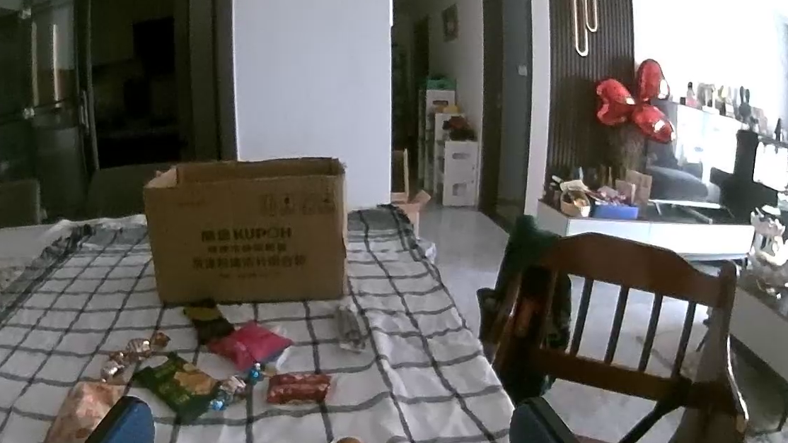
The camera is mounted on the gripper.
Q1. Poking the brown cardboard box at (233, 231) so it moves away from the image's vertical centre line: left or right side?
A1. right

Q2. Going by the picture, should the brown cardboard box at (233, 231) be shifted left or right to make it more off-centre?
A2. left

